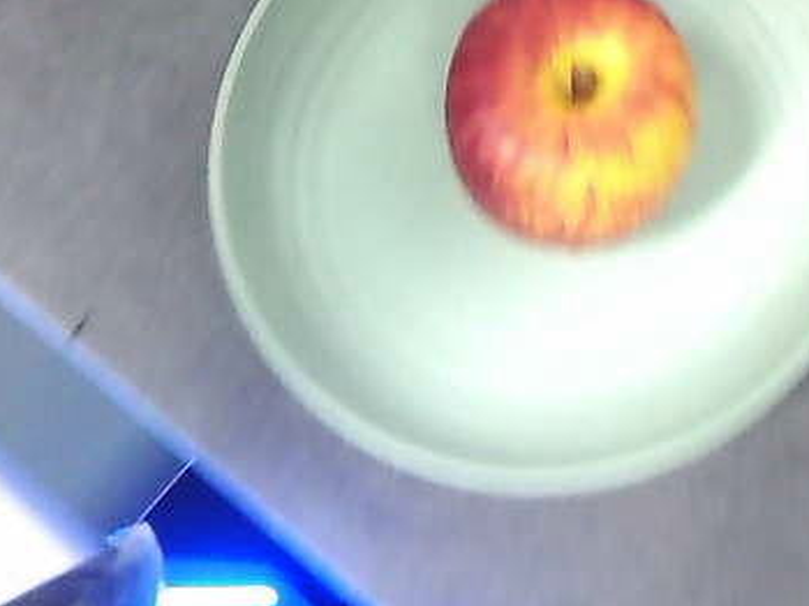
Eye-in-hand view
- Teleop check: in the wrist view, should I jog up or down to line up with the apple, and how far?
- The apple is 3.7 cm up.
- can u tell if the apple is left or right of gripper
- Right, as far as I can tell.
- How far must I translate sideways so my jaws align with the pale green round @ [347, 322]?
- About 5.6 cm to the left.
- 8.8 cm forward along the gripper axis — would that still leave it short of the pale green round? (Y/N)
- Y.
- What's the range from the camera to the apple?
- 26.4 cm from the camera.
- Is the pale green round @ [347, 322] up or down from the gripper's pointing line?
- It's down in the gripper's frame.
